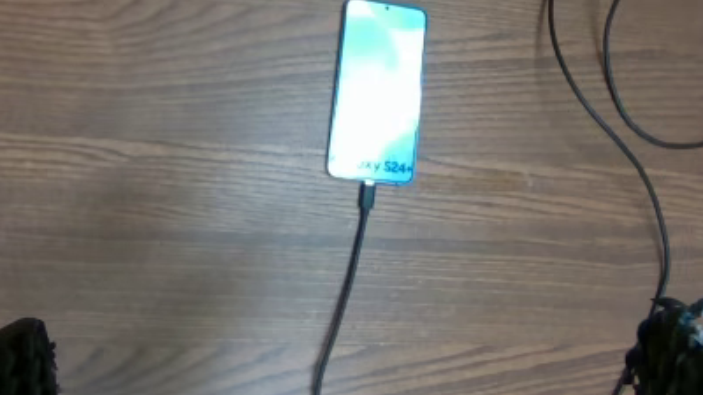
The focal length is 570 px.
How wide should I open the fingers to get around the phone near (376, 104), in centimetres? 7 centimetres, roughly.
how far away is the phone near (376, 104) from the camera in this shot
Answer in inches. I'd say 19 inches.
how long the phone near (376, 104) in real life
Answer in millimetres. Around 156 millimetres, longest side.
